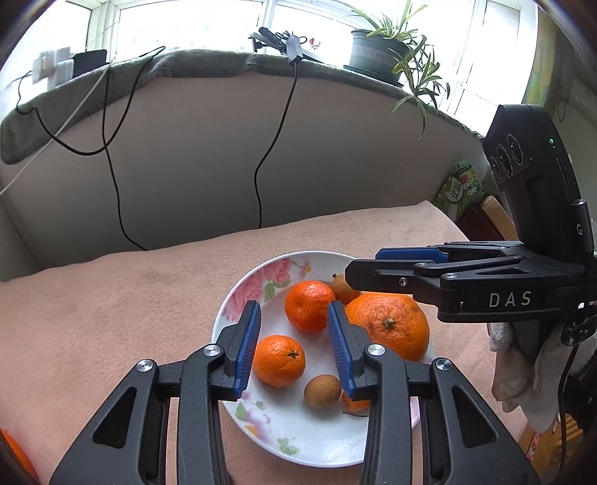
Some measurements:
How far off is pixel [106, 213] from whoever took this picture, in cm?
About 26.7 centimeters from the camera.
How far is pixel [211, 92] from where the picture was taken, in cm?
Somewhere near 23.4 centimeters.
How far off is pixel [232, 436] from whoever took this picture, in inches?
Looks like 4.6 inches.
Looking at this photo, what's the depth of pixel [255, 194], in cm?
Pixel [255, 194] sits about 38.4 centimeters away.
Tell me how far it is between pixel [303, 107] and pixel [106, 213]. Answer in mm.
roughly 350 millimeters
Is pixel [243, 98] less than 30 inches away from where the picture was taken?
yep
